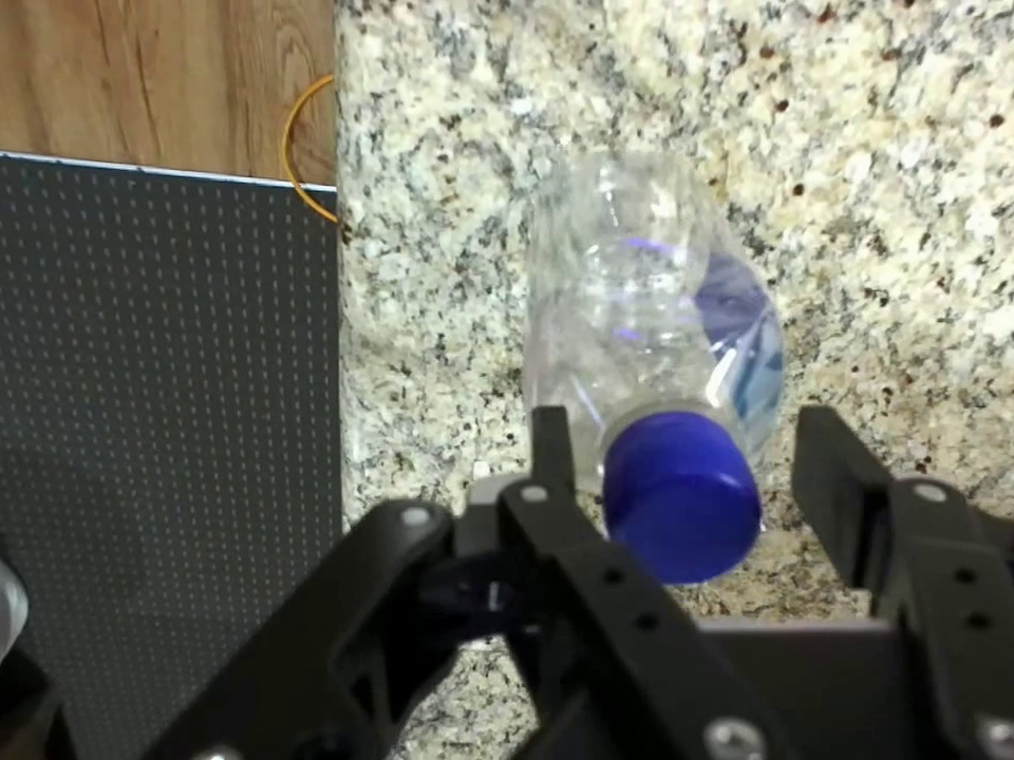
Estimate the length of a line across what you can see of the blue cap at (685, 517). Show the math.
Actual size ≈ 3.3 cm
Endpoints: (646, 417), (710, 579)
Apparent size = sqrt((710 - 646)^2 + (579 - 417)^2) = 174 px
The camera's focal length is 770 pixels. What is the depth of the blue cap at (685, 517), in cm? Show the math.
Depth = focal length * actual size / apparent size = 770 * 3.3 / 174 = 14.6 cm
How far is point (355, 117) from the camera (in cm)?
28.7
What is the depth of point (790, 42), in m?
0.277
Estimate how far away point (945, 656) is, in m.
0.081
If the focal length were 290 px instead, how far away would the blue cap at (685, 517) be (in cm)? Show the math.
Depth = focal length * actual size / apparent size = 290 * 3.3 / 174 = 5.5 cm
